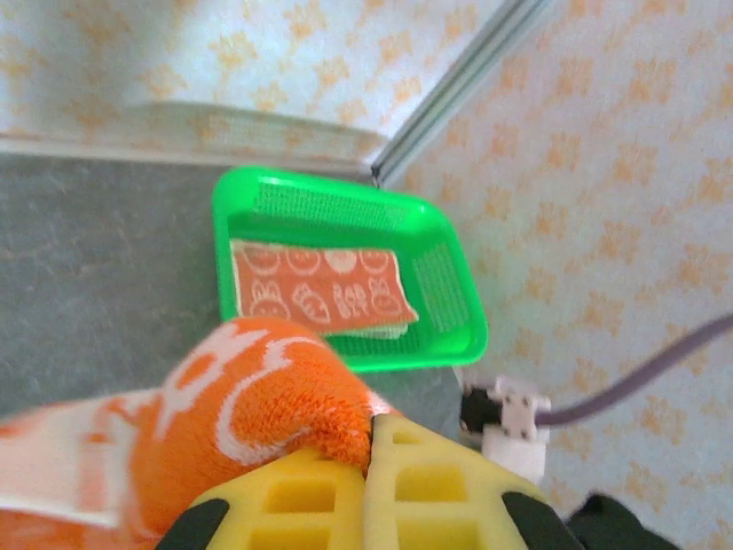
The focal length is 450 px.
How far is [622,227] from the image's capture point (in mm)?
552

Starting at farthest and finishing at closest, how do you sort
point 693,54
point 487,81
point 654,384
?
point 487,81 > point 654,384 > point 693,54

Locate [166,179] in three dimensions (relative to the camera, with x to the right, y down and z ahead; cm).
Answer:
(-25.8, -12.9, 59.7)

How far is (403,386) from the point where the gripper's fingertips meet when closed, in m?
0.560

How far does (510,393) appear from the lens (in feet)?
0.718

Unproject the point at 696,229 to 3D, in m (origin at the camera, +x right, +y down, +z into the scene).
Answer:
(0.370, -0.051, 0.491)

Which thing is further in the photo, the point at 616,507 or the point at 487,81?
the point at 487,81

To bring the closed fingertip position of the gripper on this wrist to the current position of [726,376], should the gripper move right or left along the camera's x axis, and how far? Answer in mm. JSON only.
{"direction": "right", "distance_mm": 394}

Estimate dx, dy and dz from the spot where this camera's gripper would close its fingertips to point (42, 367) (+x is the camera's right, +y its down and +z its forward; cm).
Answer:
(-30.7, 5.3, 33.5)

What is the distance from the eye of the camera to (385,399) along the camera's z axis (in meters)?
0.612

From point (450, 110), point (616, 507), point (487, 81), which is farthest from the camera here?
point (450, 110)

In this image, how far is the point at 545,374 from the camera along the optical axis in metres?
0.653

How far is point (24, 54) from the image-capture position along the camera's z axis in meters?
0.456

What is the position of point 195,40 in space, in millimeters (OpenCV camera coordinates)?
(-189, -268, 509)

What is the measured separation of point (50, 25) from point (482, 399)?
0.526 m

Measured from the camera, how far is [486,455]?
217 mm

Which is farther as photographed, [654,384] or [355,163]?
[355,163]

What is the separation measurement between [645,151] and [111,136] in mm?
663

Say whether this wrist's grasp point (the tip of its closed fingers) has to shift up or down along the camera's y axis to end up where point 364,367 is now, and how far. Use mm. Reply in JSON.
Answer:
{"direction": "down", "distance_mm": 67}

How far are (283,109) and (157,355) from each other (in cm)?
38.8

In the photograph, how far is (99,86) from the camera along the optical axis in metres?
0.517

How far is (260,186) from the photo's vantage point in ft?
1.847

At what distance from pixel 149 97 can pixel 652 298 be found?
25.94 inches

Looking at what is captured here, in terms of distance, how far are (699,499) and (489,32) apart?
651 millimetres

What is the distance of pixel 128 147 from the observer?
23.38 inches

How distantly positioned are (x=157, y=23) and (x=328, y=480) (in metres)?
0.548
